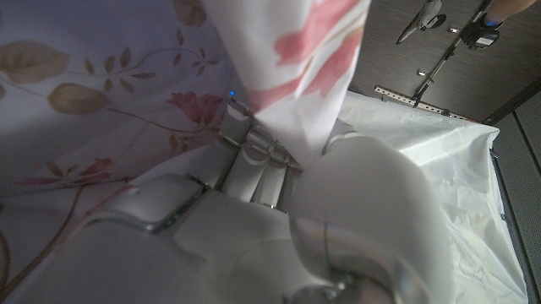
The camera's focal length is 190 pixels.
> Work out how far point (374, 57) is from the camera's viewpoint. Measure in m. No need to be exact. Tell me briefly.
It's 1.5 meters away.
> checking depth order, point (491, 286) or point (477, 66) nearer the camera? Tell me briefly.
Point (491, 286).
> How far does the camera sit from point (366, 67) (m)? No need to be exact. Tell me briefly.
Looks like 1.6 meters.
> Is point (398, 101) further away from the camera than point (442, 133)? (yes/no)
yes
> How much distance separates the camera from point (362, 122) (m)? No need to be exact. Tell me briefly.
Roughly 0.7 meters.
